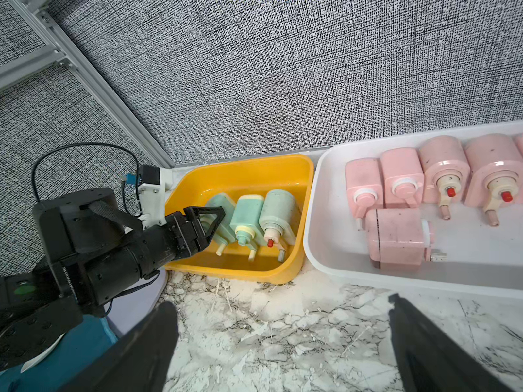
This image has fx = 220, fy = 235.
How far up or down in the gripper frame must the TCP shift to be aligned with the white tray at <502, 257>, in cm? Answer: down: 11.6 cm
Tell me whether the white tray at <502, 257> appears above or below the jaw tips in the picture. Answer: above
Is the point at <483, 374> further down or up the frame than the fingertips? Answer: down
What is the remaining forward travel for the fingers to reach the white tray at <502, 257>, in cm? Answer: around 16.2 cm
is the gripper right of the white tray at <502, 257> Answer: no
